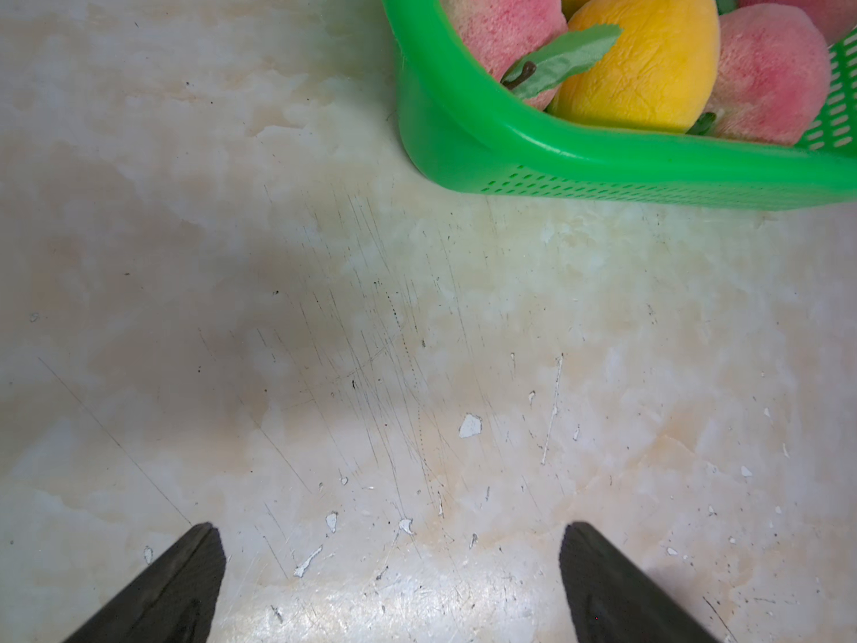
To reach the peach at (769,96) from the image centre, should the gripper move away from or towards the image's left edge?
away from

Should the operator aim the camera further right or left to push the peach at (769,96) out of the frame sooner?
left

